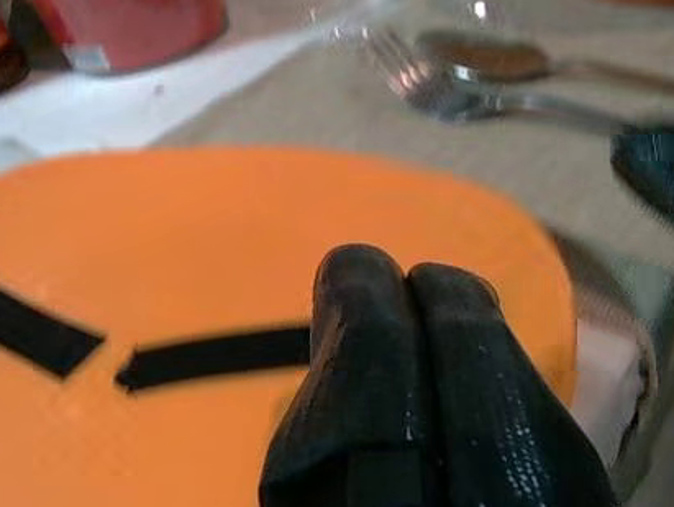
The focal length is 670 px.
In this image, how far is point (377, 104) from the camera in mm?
295

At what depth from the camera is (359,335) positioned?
73 millimetres

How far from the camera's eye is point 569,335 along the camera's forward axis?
0.16m

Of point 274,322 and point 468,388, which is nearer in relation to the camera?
point 468,388

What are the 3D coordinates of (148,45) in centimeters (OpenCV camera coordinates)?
(-10.9, -12.1, 38.2)

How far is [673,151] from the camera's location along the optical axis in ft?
0.51

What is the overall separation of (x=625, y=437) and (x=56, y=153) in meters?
0.28

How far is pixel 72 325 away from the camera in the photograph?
20.7cm

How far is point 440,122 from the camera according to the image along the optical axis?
0.897 ft

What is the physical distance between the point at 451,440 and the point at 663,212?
127mm

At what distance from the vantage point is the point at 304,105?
0.31 m

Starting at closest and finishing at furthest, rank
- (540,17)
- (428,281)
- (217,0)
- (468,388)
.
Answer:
(468,388) < (428,281) < (540,17) < (217,0)

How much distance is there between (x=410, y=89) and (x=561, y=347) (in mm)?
155

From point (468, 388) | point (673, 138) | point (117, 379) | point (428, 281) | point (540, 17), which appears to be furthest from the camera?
point (540, 17)

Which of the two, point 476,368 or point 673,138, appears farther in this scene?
point 673,138

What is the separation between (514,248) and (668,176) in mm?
45

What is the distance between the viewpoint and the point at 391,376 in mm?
66

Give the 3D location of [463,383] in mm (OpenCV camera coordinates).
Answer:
(13, 13, 66)

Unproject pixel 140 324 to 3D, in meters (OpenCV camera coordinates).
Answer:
(-0.060, 0.021, 0.203)

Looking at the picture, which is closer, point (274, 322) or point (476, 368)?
point (476, 368)

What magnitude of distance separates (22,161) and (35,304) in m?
0.13

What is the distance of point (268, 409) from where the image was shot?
0.554 feet

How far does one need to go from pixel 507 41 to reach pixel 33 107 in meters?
0.27
